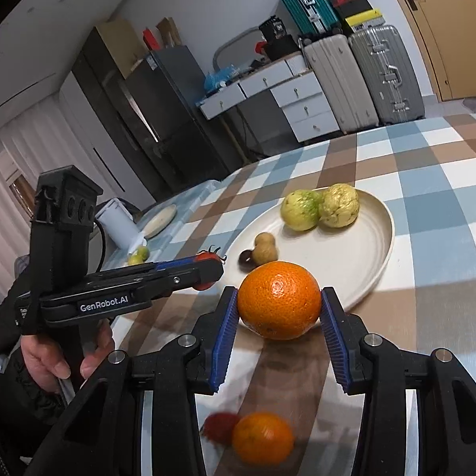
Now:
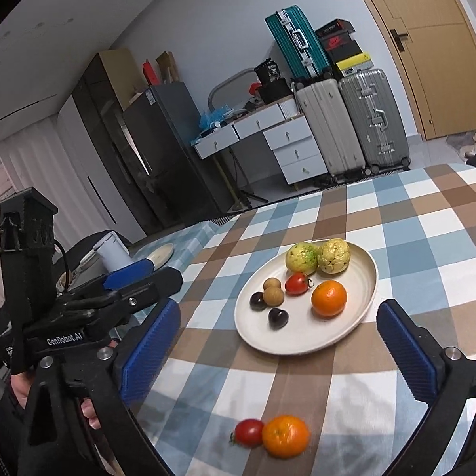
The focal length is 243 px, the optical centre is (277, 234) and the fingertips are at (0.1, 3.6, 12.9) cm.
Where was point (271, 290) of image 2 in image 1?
[262, 246]
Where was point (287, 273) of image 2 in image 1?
[284, 227]
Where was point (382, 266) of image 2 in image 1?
[400, 220]
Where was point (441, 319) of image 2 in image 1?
[474, 292]
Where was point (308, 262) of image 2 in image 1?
[307, 212]
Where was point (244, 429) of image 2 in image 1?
[215, 425]
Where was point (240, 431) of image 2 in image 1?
[211, 426]
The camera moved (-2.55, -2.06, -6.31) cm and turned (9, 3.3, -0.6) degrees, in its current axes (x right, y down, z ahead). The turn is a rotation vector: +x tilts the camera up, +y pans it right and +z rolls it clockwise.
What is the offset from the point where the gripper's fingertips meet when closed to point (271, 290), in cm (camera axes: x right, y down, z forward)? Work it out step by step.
In image 1: (262, 246)
Lens distortion: small
Without the rotation = (262, 246) rotated by (-9, -3.3, 0.6) degrees = (247, 285)
Shift in x = 247 - 271 = -24 px
Pixels from centre = 247 - 277 = -30 px
Depth = (focal length * move right - pixels from centre * move ahead) / shift = (243 * (-2.55) - (-30) * (-6.31)) / (-24) = (-619.65 - 189.3) / (-24) = -808.95 / (-24) = 33.7 cm
Right of the camera = (x - centre x) * depth / focal length = (271 - 277) * 33.7 / 243 = -0.8 cm
Down from the camera = (y - centre y) * depth / focal length = (290 - 234) * 33.7 / 243 = 7.8 cm
From the fingertips = (right, down, depth) - fingertips = (-0.8, 7.8, 33.7) - (0.1, 3.6, 12.9) = (-0.9, 4.2, 20.8) cm
Between the fingers? no
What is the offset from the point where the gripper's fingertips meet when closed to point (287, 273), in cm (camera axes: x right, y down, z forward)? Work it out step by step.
In image 1: (284, 227)
Lens distortion: small
Without the rotation = (284, 227) rotated by (-9, -3.3, 0.6) degrees = (270, 265)
Shift in x = 270 - 287 = -17 px
Pixels from centre = 270 - 277 = -7 px
Depth = (focal length * move right - pixels from centre * move ahead) / shift = (243 * (-2.55) - (-7) * (-6.31)) / (-17) = (-619.65 - 44.17) / (-17) = -663.82 / (-17) = 39.0 cm
Right of the camera = (x - centre x) * depth / focal length = (287 - 277) * 39.0 / 243 = 1.6 cm
Down from the camera = (y - centre y) * depth / focal length = (273 - 234) * 39.0 / 243 = 6.3 cm
From the fingertips = (right, down, depth) - fingertips = (1.6, 6.3, 39.0) - (0.1, 3.6, 12.9) = (1.5, 2.7, 26.1) cm
Between the fingers? no
